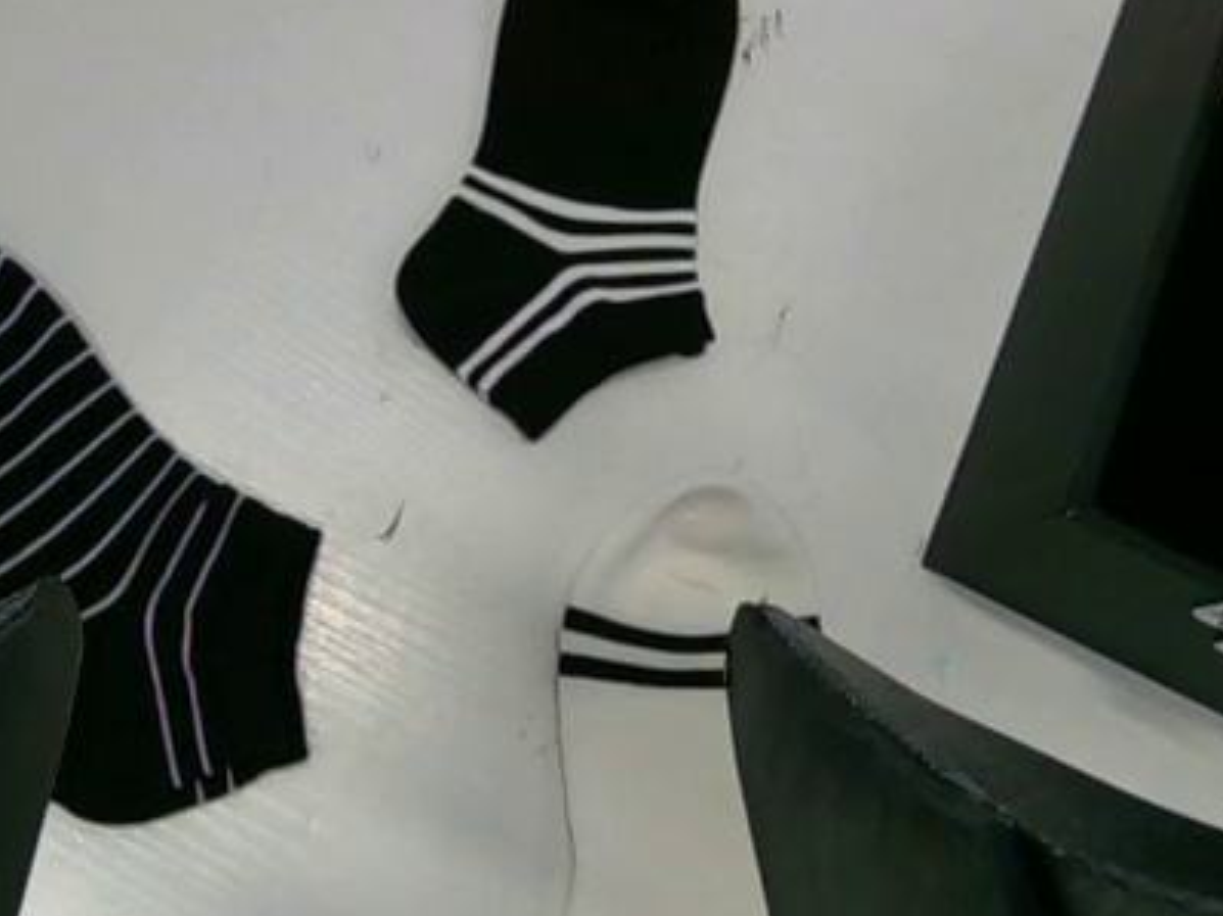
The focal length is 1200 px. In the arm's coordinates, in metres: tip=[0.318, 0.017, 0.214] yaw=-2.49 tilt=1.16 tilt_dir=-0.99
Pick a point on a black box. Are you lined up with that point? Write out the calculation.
Black box: at (1193, 488)
Going straight down, the gripper lands at: (320, 736)
Gap right in the image ≈ 0.258 m
Gap up in the image ≈ 0.076 m
Image right, in the arm's axes = (cos(yaw), sin(yaw)) = (cos(-2.49), sin(-2.49)) = (-0.795, -0.606)
Image up, in the arm's axes = (-sin(yaw), cos(yaw)) = (0.606, -0.795)
Move = gap right × image right + gap up × image up = 0.258 × (-0.795, -0.606) + 0.076 × (0.606, -0.795) = (-0.159, -0.217) m
New position = tip + move = (0.318, 0.017) + (-0.159, -0.217) = (0.159, -0.200) m
Length of the move = √((-0.159)² + (-0.217)²) = 0.269 m
Lined up (within 0.02 m)? 0.269 ≥ 0.02, so no
